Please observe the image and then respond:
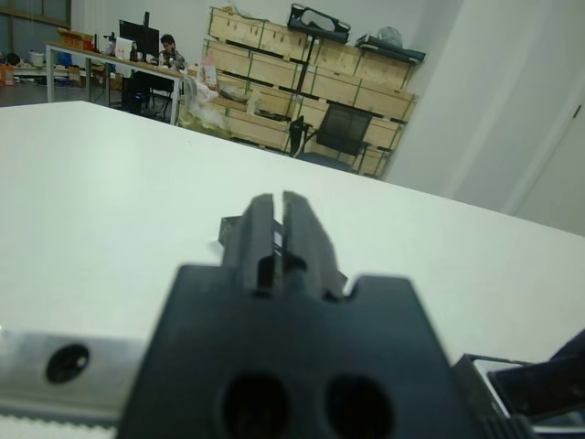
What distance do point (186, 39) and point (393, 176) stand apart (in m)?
3.091

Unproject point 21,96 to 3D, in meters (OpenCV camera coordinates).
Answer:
(-3.061, -1.490, 3.148)

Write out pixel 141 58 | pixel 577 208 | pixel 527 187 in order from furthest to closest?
pixel 141 58
pixel 527 187
pixel 577 208

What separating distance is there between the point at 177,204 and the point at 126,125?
13.91 inches

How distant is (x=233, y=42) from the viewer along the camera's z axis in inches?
106.91

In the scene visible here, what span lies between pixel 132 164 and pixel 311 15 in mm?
2767

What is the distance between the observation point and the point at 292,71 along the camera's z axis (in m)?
2.801

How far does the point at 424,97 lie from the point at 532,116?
3.115 feet

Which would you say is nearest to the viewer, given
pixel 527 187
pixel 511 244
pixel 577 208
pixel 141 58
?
pixel 511 244

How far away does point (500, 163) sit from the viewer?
98.80 inches

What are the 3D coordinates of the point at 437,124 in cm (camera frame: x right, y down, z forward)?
(147.8, -87.7, 247.0)

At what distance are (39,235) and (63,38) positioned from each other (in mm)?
3678

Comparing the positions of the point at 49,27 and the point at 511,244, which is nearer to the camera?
the point at 511,244

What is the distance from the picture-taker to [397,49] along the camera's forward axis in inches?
102.24

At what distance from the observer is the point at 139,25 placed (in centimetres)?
338.9

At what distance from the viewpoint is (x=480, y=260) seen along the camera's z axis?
14.99 inches

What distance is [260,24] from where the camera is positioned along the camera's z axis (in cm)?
263.4

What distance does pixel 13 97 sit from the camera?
300.9 cm

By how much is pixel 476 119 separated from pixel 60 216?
10.055 feet

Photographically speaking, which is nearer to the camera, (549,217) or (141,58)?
(549,217)

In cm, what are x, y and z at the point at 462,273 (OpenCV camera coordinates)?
(23.0, 6.5, 33.1)

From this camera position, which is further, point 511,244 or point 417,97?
point 417,97

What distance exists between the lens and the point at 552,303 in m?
0.315
